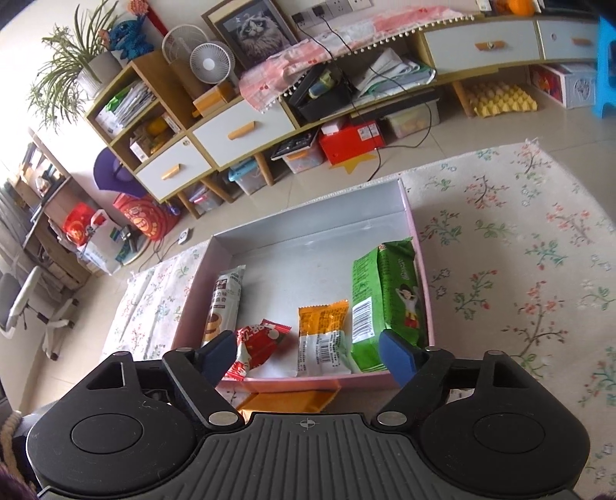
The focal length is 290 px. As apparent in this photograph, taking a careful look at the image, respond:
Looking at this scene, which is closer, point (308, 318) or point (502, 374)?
point (502, 374)

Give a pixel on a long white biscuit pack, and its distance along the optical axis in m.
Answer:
(223,304), 0.303 m

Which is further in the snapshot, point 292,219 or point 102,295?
point 102,295

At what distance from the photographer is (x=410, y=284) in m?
0.210

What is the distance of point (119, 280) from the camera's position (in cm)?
151.6

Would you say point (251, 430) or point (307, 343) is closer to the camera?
point (251, 430)

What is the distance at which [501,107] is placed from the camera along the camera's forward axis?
2.602 feet

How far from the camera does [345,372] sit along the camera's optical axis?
216 mm

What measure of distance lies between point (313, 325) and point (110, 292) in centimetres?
177.4

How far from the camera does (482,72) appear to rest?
699mm

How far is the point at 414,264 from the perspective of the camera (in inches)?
8.91

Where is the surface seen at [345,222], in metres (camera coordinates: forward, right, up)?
(0.331, 0.043, 0.050)

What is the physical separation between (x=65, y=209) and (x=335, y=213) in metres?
2.039

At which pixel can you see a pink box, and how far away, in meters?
(417, 246), 0.219 meters

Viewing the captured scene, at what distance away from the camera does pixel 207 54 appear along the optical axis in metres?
0.825

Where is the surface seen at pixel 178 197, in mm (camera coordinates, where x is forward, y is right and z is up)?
(1329, -663, 346)

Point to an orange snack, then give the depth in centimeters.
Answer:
(324, 338), 23.9 centimeters

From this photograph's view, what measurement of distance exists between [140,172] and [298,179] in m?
0.735

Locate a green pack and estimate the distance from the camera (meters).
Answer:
[389,304], 0.191 meters

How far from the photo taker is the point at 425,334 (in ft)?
0.606

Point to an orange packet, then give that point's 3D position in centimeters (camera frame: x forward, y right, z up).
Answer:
(287, 401), at (19.9, -1.6, -10.3)

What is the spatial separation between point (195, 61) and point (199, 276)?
1011 mm

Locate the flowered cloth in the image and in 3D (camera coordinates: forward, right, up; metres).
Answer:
[520, 269], at (0.202, 0.185, -0.004)
